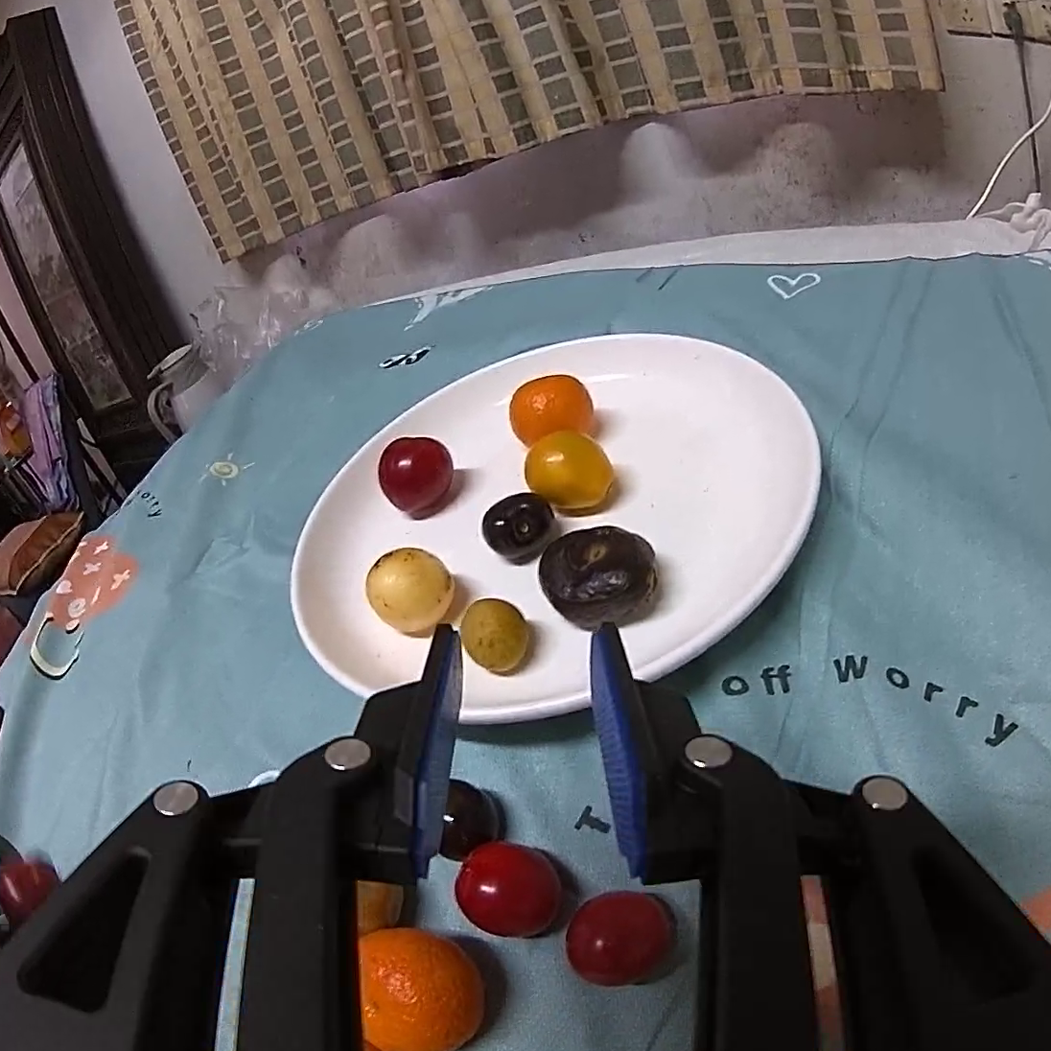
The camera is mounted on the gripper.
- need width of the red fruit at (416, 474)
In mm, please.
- 41 mm.
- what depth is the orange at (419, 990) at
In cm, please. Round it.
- 12 cm.
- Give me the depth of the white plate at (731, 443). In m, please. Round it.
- 0.28 m.
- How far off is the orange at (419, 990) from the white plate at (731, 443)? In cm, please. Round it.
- 26 cm.
